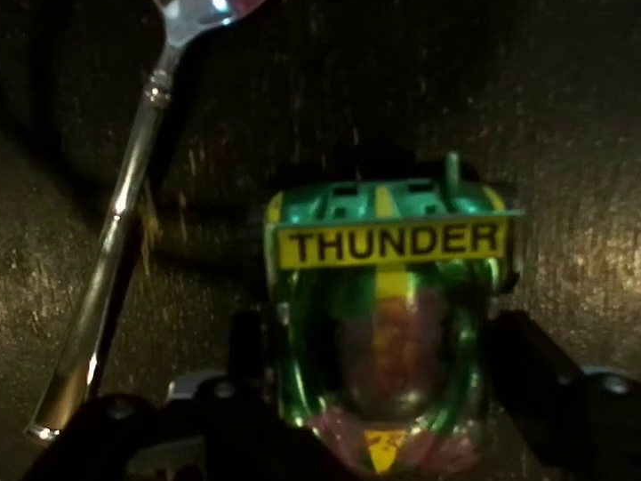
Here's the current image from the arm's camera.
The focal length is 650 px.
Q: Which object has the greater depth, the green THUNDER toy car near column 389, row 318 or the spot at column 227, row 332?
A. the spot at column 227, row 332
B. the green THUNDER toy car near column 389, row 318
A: A.
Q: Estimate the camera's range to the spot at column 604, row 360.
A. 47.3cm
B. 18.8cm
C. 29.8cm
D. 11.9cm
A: B.
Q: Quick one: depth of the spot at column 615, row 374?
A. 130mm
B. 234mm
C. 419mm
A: A.
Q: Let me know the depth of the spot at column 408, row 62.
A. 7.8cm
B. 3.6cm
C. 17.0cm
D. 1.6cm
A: C.
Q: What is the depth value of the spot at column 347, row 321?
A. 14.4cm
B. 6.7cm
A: A.
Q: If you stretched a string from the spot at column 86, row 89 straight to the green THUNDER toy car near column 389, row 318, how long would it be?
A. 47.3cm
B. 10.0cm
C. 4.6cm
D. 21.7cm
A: B.
